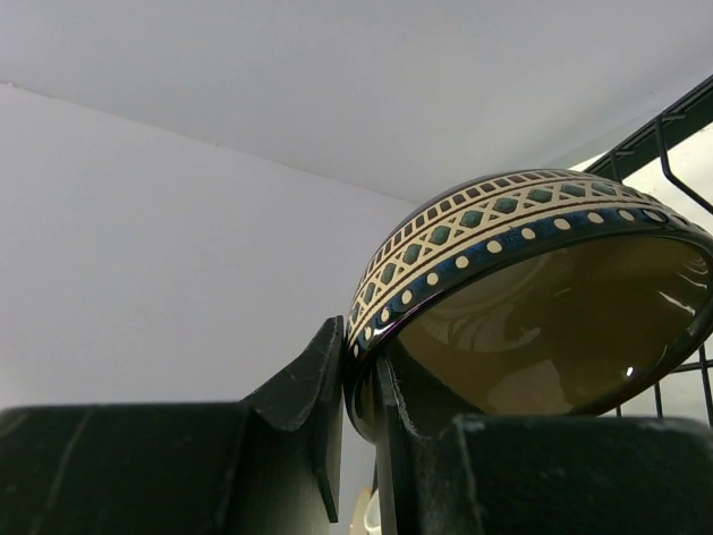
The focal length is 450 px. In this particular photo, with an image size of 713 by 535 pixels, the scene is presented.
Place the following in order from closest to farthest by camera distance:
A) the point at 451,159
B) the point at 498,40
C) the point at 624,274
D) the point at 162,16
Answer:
the point at 624,274 → the point at 498,40 → the point at 162,16 → the point at 451,159

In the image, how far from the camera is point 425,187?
2.202 ft

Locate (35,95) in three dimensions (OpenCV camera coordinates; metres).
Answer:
(-0.477, -0.256, 0.667)

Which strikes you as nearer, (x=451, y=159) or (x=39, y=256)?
(x=451, y=159)

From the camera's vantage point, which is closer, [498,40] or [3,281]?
[498,40]

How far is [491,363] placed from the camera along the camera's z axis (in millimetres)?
172

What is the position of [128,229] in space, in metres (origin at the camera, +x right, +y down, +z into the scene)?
(-0.347, -0.058, 0.680)

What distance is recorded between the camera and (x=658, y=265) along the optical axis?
0.138 m

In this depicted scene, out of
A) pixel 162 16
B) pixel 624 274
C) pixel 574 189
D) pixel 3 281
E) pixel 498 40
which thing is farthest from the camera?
pixel 3 281

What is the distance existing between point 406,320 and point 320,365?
0.074 ft

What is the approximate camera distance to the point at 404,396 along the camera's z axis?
0.269ft

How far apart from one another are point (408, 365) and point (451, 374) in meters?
0.075

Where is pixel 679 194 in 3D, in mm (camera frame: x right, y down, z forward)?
(213, -48, 288)

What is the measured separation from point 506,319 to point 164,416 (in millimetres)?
153

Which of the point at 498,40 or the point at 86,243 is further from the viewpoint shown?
the point at 86,243

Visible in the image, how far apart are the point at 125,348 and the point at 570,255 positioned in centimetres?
67.5

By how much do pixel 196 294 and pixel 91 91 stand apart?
1.048ft

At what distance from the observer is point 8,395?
63.1 centimetres

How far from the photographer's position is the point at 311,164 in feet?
2.295

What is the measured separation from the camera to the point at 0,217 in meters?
0.648

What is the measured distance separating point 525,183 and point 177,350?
2.194 ft

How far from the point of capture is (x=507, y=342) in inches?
6.75

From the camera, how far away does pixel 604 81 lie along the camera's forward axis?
332 mm
